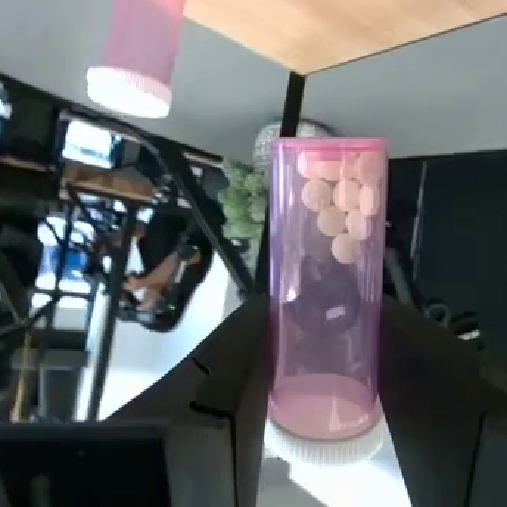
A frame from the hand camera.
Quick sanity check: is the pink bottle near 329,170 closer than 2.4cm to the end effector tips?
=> No.
